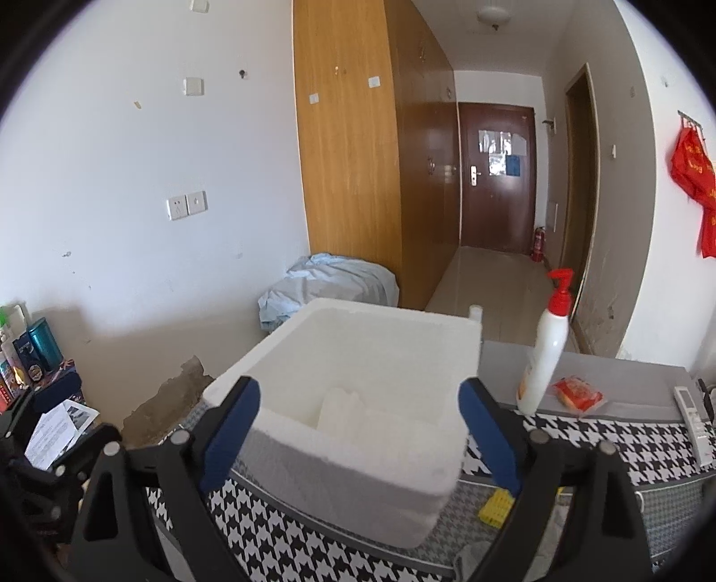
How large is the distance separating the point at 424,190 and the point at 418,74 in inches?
32.50

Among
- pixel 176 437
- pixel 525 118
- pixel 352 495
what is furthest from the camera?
pixel 525 118

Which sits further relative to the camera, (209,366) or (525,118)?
(525,118)

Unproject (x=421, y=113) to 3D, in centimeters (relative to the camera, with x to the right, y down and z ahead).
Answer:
(40.1, -122.1, 140.3)

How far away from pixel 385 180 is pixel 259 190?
0.614 metres

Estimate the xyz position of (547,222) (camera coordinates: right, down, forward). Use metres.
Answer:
(2.355, -1.031, 2.727)

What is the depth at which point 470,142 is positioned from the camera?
2.852m

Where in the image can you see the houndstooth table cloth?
(278,537)

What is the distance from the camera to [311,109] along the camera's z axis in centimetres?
120.2

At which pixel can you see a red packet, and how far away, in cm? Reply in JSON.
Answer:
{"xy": [577, 392], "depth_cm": 28.7}

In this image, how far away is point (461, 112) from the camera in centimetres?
270.5

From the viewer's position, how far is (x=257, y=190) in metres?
1.172

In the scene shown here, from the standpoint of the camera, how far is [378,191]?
128.4 cm

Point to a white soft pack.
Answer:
(345,408)

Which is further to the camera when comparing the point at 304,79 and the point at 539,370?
the point at 304,79

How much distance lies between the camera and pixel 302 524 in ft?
0.682

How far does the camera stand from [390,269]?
1.454m

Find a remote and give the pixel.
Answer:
(692, 417)

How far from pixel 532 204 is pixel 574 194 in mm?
1155

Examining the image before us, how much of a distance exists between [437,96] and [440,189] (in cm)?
85.7

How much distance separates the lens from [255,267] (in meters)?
1.268
